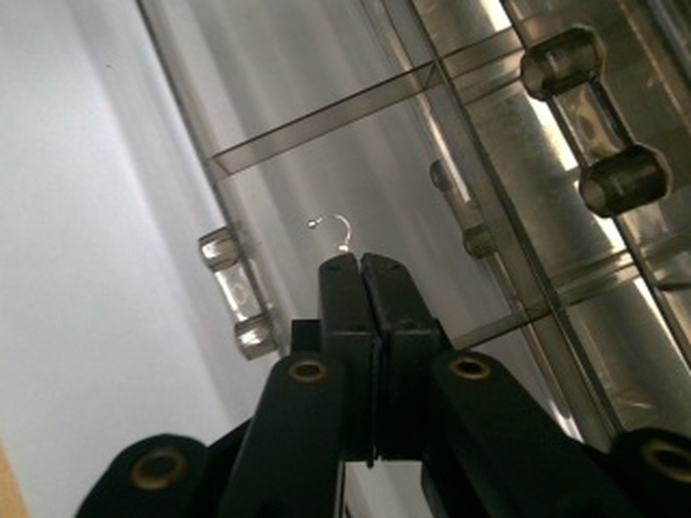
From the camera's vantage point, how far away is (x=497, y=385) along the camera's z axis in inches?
2.68

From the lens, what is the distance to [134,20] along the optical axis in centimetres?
17.4

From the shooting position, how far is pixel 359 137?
6.89 inches

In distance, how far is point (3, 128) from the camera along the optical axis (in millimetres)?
167

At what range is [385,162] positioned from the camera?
0.175 metres

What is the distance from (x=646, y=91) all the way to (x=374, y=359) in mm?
64

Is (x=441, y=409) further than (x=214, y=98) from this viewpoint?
No

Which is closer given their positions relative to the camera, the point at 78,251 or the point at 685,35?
the point at 685,35

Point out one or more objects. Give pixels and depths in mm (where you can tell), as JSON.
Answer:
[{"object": "small silver hook", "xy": [333, 227], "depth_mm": 172}, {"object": "clear handle", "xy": [234, 292]}]

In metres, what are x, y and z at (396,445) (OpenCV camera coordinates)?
(0.009, 0.032, 0.081)

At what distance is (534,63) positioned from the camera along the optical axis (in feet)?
0.290

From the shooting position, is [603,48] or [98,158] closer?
[603,48]

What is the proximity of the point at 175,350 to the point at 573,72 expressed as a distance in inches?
5.67

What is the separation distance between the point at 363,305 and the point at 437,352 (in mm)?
17

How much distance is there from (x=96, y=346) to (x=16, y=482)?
5.4 cm

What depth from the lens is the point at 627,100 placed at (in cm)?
8.6

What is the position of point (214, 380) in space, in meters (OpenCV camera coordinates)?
(-0.047, 0.043, 0.164)

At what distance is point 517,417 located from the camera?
62mm
